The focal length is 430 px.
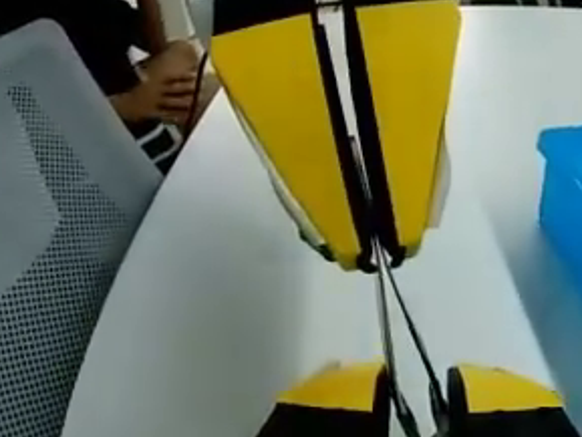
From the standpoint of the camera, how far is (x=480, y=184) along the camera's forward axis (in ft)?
0.792

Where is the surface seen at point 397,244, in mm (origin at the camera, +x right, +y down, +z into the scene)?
(17, 4, 65)

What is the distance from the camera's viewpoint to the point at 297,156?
69 mm

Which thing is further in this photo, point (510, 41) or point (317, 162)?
point (510, 41)

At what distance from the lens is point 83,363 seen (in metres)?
0.191

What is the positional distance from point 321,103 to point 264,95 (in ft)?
0.034

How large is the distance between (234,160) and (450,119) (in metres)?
0.172

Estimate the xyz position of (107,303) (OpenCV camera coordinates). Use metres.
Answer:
(-0.106, 0.048, 0.223)

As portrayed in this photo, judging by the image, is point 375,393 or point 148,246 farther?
point 148,246

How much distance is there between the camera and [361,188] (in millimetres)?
70

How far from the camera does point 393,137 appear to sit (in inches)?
2.66

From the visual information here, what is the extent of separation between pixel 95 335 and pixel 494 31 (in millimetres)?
578

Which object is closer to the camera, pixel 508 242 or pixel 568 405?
pixel 568 405

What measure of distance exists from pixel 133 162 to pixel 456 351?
0.255 meters

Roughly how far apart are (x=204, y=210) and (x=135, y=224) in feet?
0.221

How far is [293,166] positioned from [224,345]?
0.142 m

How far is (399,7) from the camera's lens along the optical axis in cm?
7.5

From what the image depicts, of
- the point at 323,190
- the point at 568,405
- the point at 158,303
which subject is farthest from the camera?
the point at 158,303

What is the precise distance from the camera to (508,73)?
37.4 centimetres

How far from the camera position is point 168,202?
29.0cm

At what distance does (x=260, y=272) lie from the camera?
8.70 inches

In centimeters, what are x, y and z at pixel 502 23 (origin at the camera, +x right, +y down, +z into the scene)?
(30.6, -29.8, 53.3)

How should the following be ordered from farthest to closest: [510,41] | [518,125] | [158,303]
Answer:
[510,41], [518,125], [158,303]
